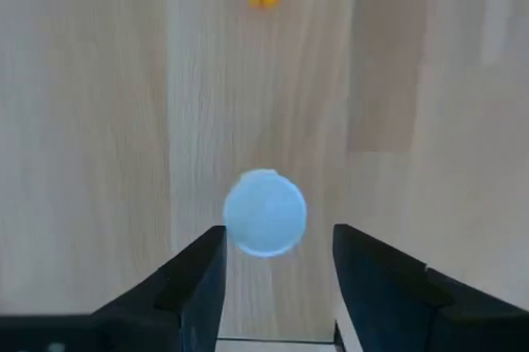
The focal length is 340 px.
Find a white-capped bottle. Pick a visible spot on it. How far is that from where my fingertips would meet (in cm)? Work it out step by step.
Where the fingertips would meet: pixel (279, 243), depth ≈ 10.9 cm
White-capped bottle: pixel (266, 213), depth ≈ 10.4 cm
Forward = object depth − fingertip depth = 10.4 − 10.9 = -0.5 cm
Right of the fingertips ≈ -0.5 cm
Down from the fingertips ≈ -1.0 cm
Straight-line distance = √(forward² + right² + down²) = √((-0.5)² + (-0.5)² + (-1.0)²) = 1.2 cm
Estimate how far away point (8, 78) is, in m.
0.171
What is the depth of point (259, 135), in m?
0.168
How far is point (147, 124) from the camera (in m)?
0.171
